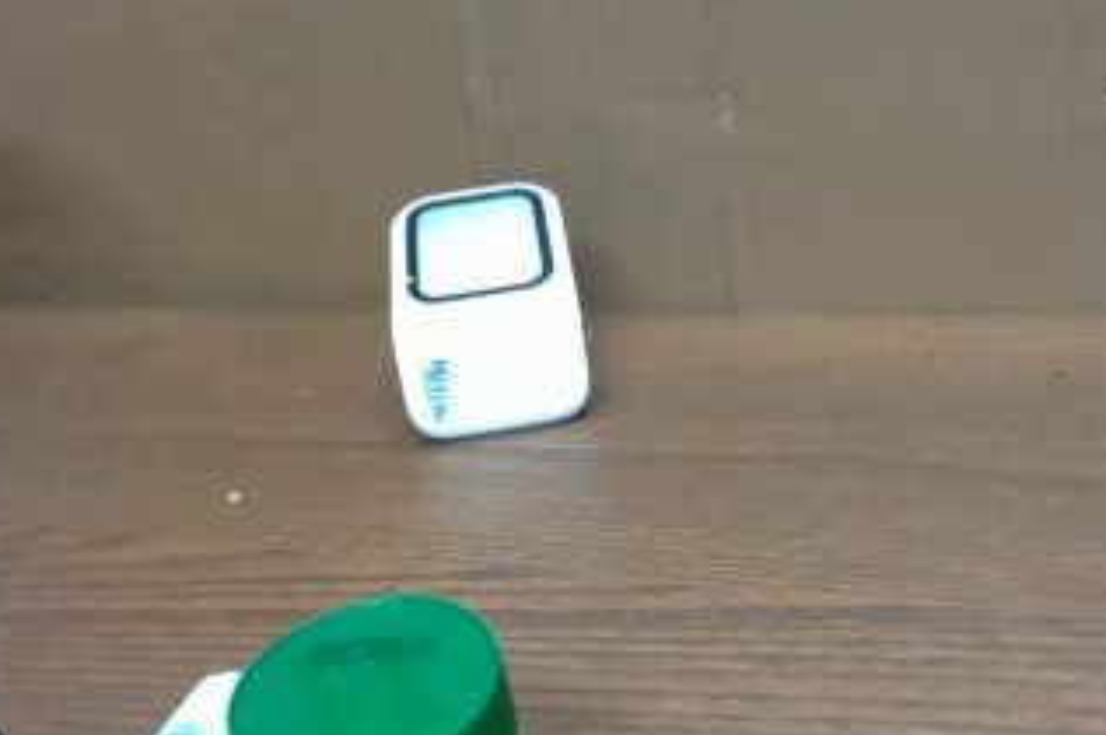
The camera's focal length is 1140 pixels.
Width-wise, the scanner comes in at 0.092m.
